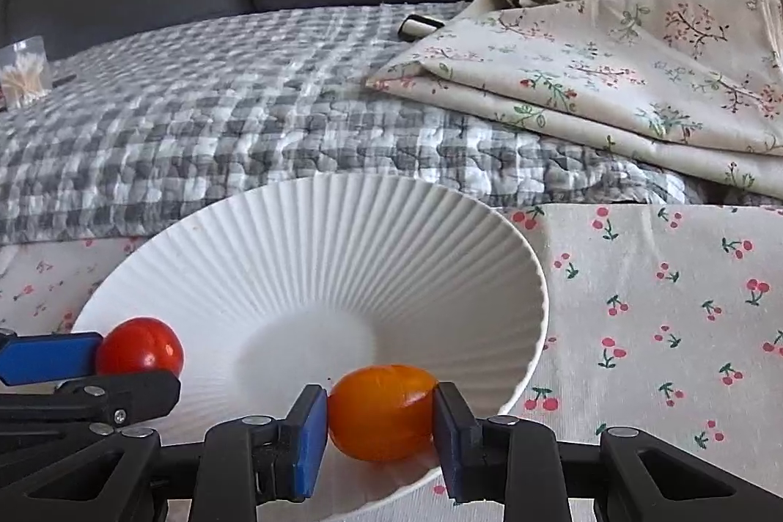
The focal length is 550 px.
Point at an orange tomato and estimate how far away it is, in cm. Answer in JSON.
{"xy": [378, 407], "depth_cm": 13.1}
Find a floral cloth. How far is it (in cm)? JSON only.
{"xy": [679, 81], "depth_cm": 35.9}
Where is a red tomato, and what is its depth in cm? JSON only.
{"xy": [138, 345], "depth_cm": 19.8}
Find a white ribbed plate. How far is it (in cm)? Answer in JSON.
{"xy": [289, 285], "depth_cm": 29.1}
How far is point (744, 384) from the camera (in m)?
0.197
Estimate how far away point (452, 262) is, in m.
0.262
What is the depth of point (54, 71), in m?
0.750
